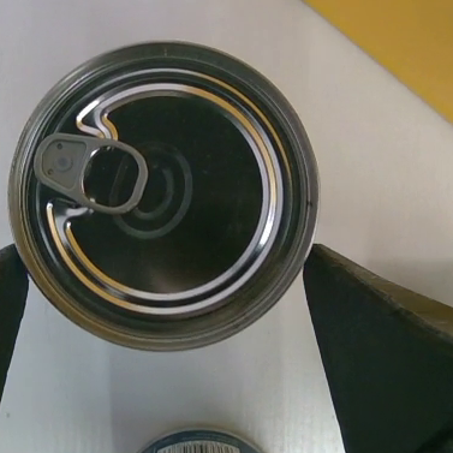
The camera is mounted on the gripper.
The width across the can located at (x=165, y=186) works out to 86 mm.
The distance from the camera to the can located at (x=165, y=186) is 134 mm.
